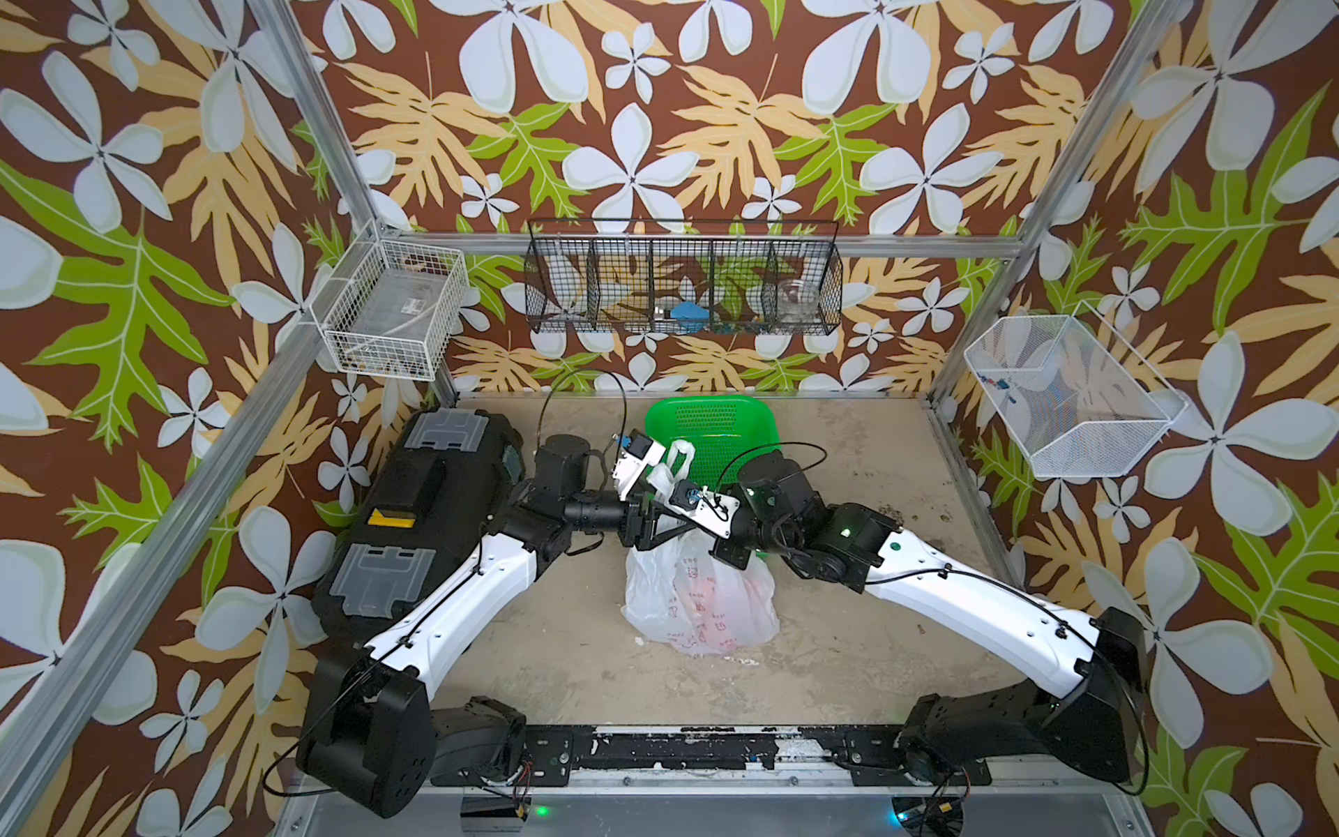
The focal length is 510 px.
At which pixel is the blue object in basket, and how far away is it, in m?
(690, 315), 0.968 m
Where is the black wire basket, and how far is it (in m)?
(634, 277), 1.001 m
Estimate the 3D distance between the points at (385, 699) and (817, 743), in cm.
63.3
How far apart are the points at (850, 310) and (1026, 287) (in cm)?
31.8
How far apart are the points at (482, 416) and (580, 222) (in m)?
0.400
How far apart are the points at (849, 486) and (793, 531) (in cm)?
57.3
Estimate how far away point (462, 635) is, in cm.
48.2
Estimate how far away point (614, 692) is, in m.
0.824
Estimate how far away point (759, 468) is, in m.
0.573
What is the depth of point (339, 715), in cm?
44.4
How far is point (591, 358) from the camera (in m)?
1.189
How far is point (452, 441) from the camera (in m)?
0.910
